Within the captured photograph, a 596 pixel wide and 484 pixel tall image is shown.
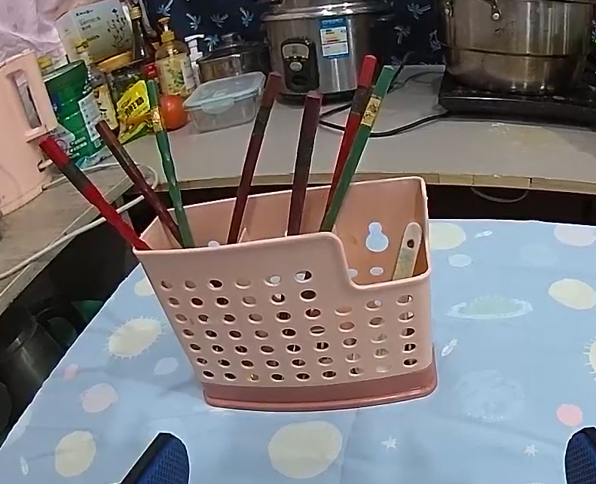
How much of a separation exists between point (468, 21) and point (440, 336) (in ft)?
1.781

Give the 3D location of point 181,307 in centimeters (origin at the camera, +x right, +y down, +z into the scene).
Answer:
(-7.9, 4.2, 30.7)

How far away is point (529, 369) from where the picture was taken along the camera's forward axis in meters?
0.314

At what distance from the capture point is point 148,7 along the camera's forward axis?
1.188 m

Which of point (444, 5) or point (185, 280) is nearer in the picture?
point (185, 280)

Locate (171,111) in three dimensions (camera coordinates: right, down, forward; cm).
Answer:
(-26.9, -27.4, 92.8)

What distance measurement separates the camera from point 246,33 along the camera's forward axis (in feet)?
3.880

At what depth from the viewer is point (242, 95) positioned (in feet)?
2.735

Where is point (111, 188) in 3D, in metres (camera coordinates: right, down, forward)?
(-0.277, -0.085, 0.654)

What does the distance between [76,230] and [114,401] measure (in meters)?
0.252

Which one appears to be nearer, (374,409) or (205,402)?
(374,409)

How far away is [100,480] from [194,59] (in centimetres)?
101.4

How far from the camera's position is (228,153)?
0.745m

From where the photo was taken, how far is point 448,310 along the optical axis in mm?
391

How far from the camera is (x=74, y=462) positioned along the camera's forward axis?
0.329m

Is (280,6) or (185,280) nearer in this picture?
(185,280)

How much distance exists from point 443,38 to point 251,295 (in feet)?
2.165

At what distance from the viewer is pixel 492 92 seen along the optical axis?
693 mm

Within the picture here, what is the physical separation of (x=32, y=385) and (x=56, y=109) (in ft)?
1.618

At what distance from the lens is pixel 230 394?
349mm

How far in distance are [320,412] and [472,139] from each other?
19.03 inches

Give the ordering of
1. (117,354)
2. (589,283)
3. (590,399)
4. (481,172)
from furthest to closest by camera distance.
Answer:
1. (481,172)
2. (117,354)
3. (589,283)
4. (590,399)

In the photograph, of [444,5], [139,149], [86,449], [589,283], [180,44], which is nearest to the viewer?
[86,449]
